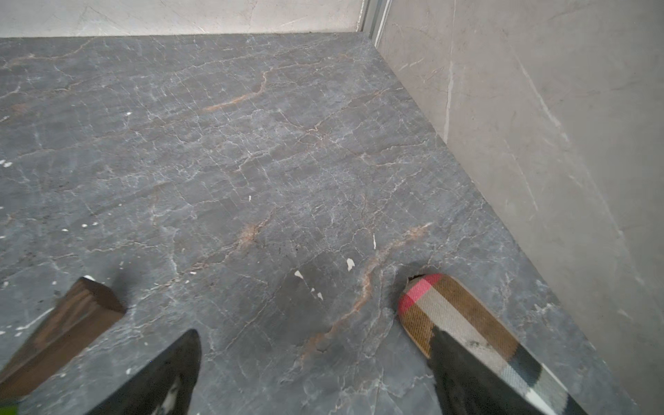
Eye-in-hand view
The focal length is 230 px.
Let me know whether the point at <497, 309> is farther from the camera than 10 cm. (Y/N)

Y

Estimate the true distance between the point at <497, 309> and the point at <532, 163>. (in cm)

16.9 cm

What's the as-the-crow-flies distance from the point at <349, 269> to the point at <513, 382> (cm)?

12.5 cm

